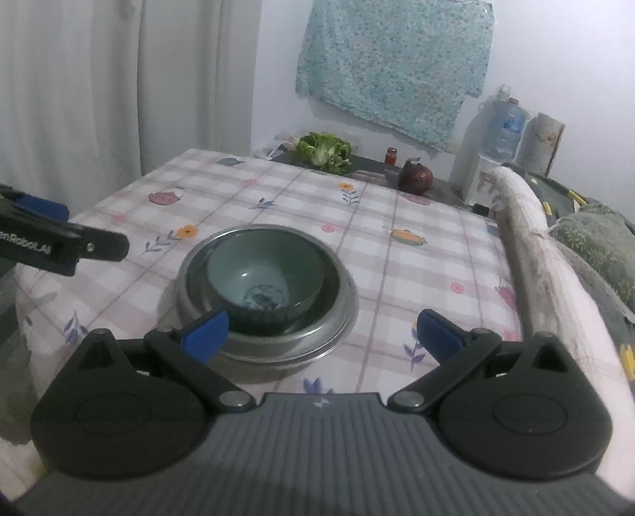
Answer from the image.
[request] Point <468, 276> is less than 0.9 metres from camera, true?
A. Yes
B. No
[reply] A
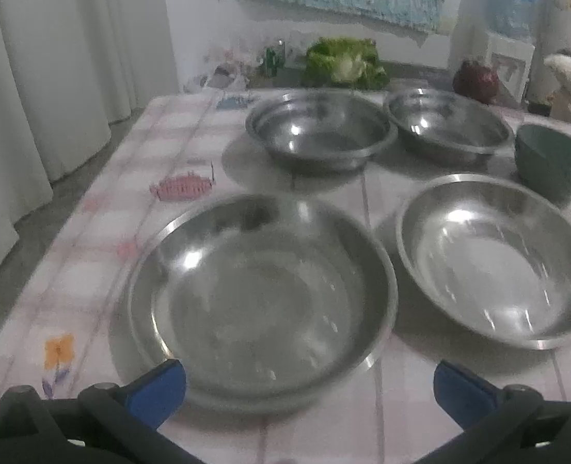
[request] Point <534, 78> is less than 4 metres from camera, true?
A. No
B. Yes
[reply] B
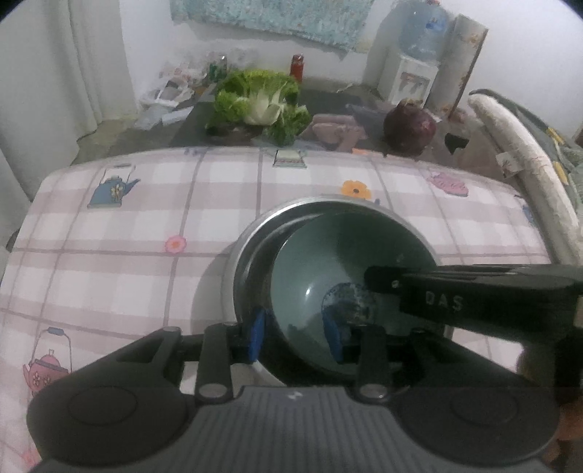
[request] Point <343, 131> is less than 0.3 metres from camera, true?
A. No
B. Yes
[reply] A
